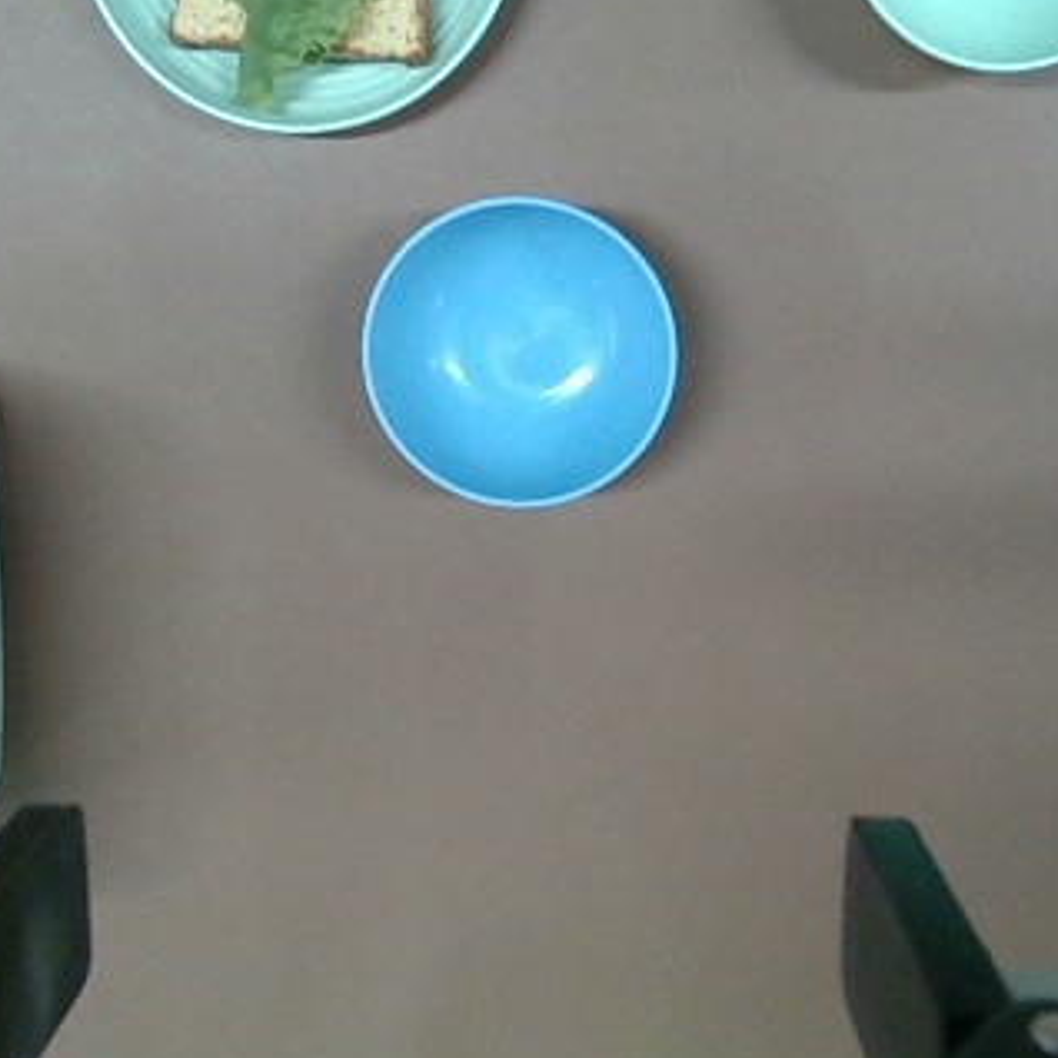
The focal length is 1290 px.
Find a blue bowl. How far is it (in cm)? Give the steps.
Position in the image: (520, 337)
Edge pixels: (364, 352), (677, 352)
Size in the image = 677 - 364 = 313 px
Actual size ≈ 13.7 cm
Depth = focal length × actual size / size in the image = 1290 × 13.7 / 313 = 56.5 cm
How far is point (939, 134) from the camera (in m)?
0.577
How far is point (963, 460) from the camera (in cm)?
60.1
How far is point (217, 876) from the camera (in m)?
0.666
